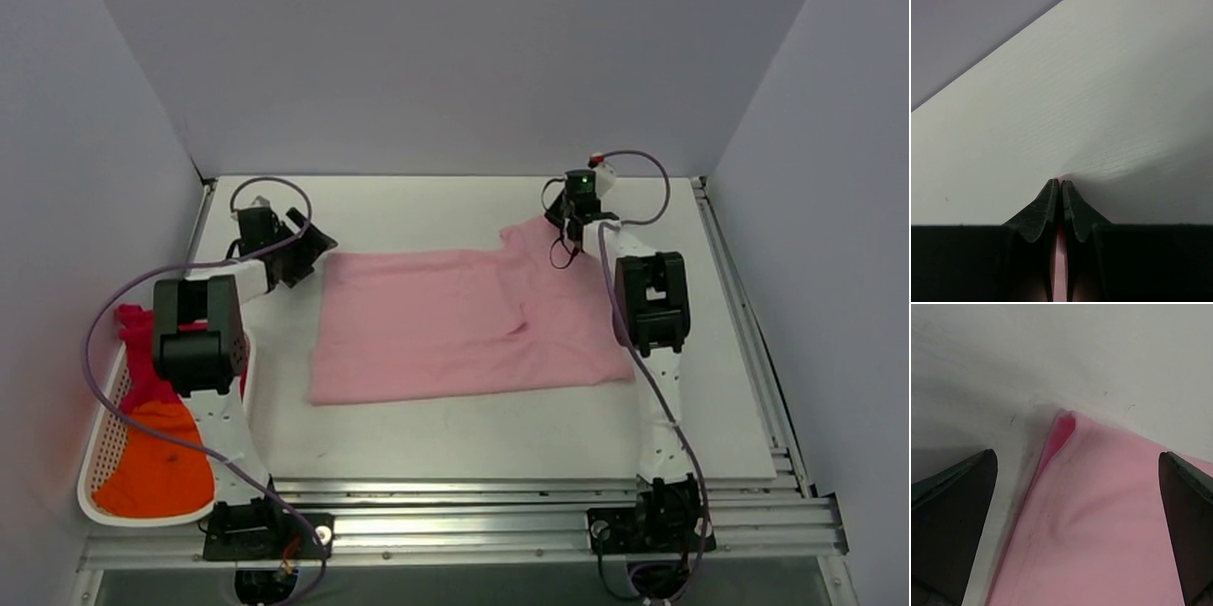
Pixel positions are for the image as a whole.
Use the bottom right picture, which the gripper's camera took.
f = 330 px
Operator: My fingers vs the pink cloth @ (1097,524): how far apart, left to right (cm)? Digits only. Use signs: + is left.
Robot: -1.1
